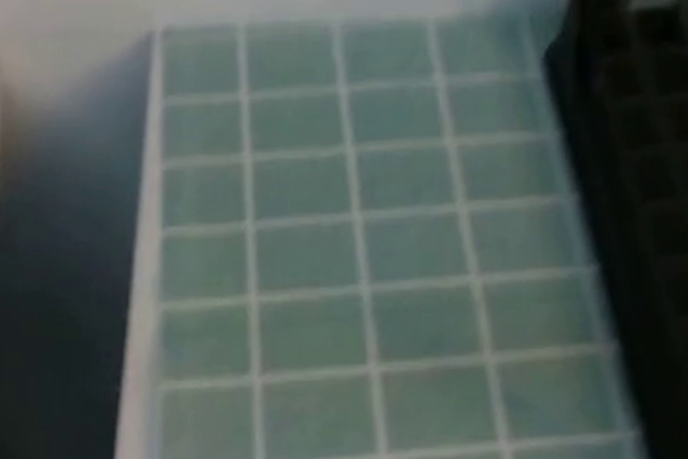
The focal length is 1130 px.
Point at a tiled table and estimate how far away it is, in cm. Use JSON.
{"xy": [345, 331], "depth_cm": 51.4}
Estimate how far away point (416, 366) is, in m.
0.502
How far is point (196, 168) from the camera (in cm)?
57.8
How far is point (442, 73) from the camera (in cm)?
62.5
